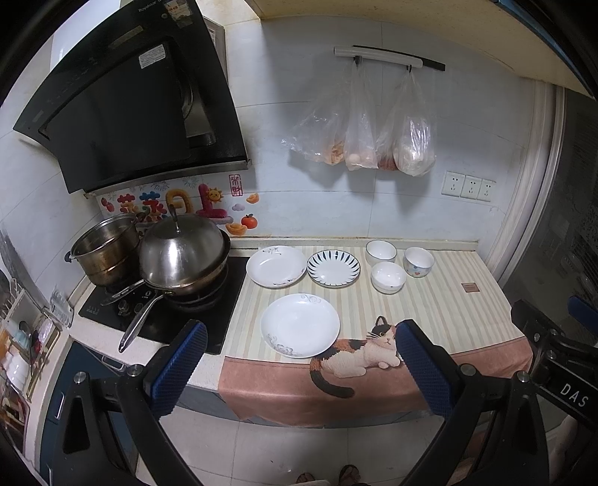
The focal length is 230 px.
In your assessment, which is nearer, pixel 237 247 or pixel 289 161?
pixel 289 161

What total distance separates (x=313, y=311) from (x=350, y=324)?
110 millimetres

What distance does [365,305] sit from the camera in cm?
65.2

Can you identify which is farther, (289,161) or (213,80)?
(289,161)

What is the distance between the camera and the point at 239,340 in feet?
1.866

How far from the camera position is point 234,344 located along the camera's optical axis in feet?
1.826

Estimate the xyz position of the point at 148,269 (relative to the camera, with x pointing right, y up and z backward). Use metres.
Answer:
(-0.365, -0.039, -0.462)

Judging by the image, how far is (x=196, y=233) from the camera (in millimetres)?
538

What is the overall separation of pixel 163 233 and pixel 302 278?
44.9 cm

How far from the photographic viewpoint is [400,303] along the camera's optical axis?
0.652 metres

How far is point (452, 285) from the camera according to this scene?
688 mm

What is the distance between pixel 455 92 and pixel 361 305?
753 millimetres

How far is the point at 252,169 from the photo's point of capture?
636 millimetres

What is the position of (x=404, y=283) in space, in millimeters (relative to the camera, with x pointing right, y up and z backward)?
(352, -102, -713)

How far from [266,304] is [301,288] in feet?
0.404

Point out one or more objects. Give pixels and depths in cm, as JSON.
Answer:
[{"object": "small brown square", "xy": [469, 286], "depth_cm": 67.3}, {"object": "steel pot", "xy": [104, 254], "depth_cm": 45.8}, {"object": "blue-striped plate", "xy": [334, 267], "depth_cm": 78.1}, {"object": "lidded wok", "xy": [183, 257], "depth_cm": 49.1}, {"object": "white plate", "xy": [276, 265], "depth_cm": 79.5}, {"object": "range hood", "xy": [130, 104], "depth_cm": 30.1}]

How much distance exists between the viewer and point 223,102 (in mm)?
376

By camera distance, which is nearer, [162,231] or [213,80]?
[213,80]
